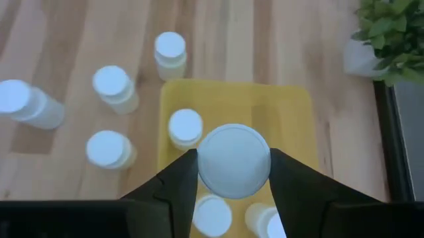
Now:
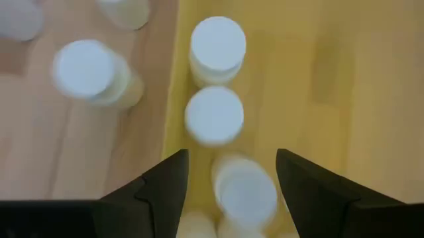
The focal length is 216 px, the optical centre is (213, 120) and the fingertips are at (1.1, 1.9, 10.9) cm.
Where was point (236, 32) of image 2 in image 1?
[196, 118]
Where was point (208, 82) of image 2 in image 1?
[183, 147]
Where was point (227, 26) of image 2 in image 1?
[191, 115]
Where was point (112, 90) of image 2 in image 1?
[121, 159]
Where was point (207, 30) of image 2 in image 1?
[179, 118]
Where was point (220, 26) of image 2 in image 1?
[186, 115]
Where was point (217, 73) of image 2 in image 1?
[188, 141]
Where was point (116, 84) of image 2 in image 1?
[123, 155]
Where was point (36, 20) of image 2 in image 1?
[61, 114]
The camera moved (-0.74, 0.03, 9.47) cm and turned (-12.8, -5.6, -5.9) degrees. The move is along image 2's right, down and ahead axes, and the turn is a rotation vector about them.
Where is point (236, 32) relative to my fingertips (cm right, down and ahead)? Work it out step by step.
Match in image 1: (196, 118)
Lens distortion: small
With the camera's turn undone = (196, 118) rotated by (12.8, 5.6, 5.9) degrees = (220, 68)
Disparity in y = 68 - 32 = 36 px
Pixels from centre = 68 - 120 = -52 px
Depth = (focal length × move down - pixels from centre × move ahead) / disparity = (216 × 0.03 - (-52) × 9.47) / 36 = (6.48 - (-492.44)) / 36 = 498.92 / 36 = 13.9 cm
Right of the camera = (x - centre x) × depth / focal length = (236 - 213) × 13.9 / 216 = 1.5 cm
Down from the camera = (y - centre y) × depth / focal length = (32 - 120) × 13.9 / 216 = -5.7 cm
Offset = (right, down, depth) - fingertips = (1.5, -5.7, 13.9) - (1.1, 1.9, 10.9) = (0.4, -7.6, 3.0) cm
Between the fingers? no
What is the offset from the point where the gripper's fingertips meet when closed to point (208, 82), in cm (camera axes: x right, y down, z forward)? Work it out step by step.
Match in image 1: (183, 147)
Lens distortion: small
With the camera's turn undone = (183, 147) rotated by (12.8, 5.6, 5.9) degrees = (204, 96)
Disparity in y = 96 - 82 = 14 px
Pixels from centre = 96 - 120 = -24 px
Depth = (focal length × move down - pixels from centre × move ahead) / disparity = (216 × 0.03 - (-24) × 9.47) / 14 = (6.48 - (-227.28)) / 14 = 233.76 / 14 = 16.7 cm
Right of the camera = (x - centre x) × depth / focal length = (208 - 213) × 16.7 / 216 = -0.4 cm
Down from the camera = (y - centre y) × depth / focal length = (82 - 120) × 16.7 / 216 = -2.9 cm
Offset = (right, down, depth) - fingertips = (-0.4, -2.9, 16.7) - (1.1, 1.9, 10.9) = (-1.5, -4.8, 5.8) cm
Between the fingers? no
